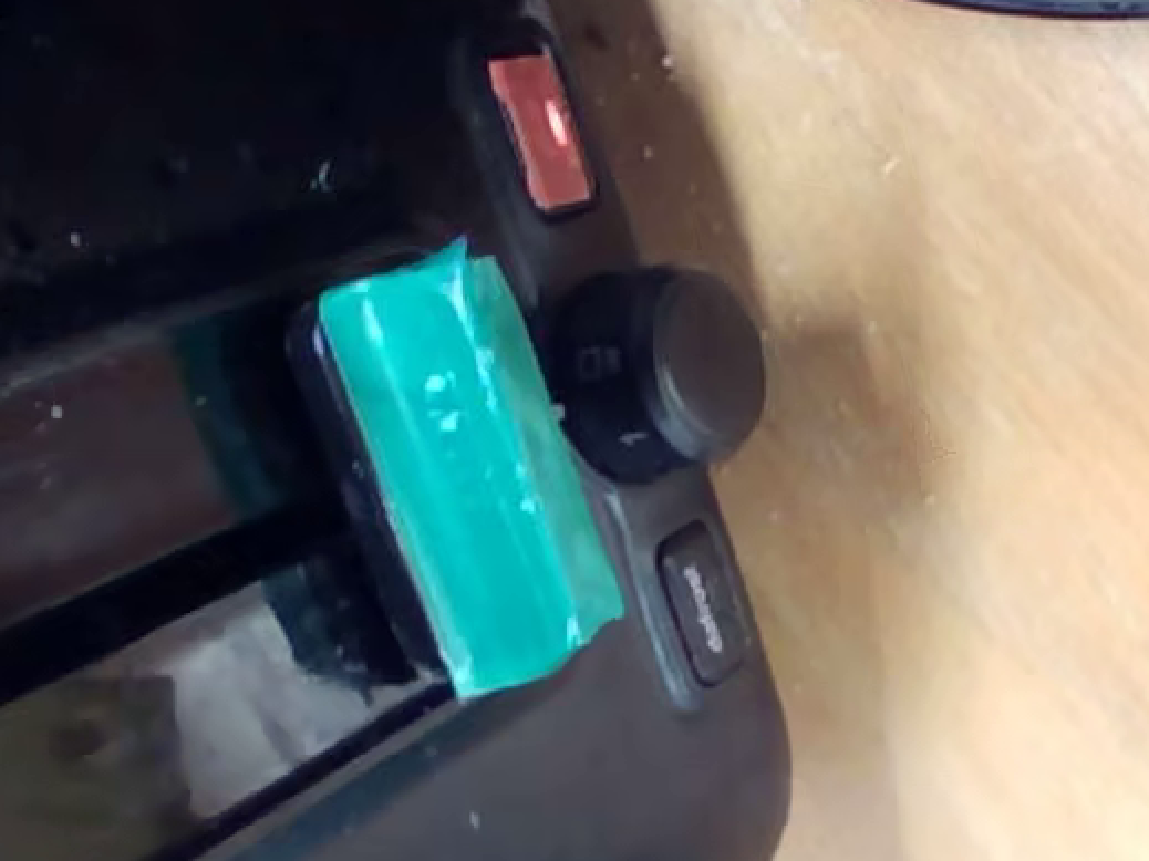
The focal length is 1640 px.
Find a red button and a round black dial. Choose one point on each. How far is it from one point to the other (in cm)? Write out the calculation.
Red button: pixel (545, 129), depth ≈ 28.3 cm
Round black dial: pixel (663, 372), depth ≈ 27.5 cm
Difference across the image ≈ 4.7 cm
Depth difference = 28.3 - 27.5 = 0.8 cm
Distance = √(difference across the image² + depth difference²) = √(4.7² + 0.8²) = 4.8 cm
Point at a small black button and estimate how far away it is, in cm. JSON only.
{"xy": [709, 607], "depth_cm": 31.3}
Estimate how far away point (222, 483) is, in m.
0.23
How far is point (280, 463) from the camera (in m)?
0.24
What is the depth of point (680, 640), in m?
0.31
